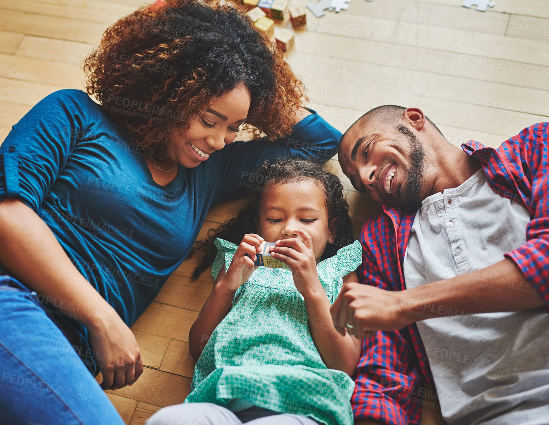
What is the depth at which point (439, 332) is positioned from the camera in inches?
67.4

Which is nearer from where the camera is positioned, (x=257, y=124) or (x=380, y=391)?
(x=380, y=391)

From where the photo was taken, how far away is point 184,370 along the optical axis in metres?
1.94

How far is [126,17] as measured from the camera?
1.90m

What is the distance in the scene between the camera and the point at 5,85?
8.88 feet

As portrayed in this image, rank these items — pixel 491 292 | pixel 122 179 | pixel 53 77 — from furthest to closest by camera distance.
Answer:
pixel 53 77, pixel 122 179, pixel 491 292

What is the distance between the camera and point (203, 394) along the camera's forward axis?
158cm

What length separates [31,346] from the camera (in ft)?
4.55

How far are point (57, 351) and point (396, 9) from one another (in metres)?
2.41

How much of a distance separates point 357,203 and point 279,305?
725 mm

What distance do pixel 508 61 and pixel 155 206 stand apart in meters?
1.92

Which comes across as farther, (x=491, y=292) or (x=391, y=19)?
(x=391, y=19)

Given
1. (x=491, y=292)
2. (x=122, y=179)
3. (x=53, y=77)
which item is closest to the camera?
(x=491, y=292)

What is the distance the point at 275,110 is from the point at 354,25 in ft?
3.54

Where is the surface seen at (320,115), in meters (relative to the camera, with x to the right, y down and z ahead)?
(0.23, -0.48, 2.57)

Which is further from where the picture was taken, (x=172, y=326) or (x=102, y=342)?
(x=172, y=326)

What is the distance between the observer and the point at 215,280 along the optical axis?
6.84 feet

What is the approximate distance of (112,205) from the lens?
1.69m

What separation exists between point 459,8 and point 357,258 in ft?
5.47

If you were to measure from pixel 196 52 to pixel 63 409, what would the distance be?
3.87ft

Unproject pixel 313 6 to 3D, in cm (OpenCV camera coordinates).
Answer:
(22, -114, 288)

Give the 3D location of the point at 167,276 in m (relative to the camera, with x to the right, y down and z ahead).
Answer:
(-0.40, 0.24, 1.94)

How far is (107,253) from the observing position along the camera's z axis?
170 centimetres
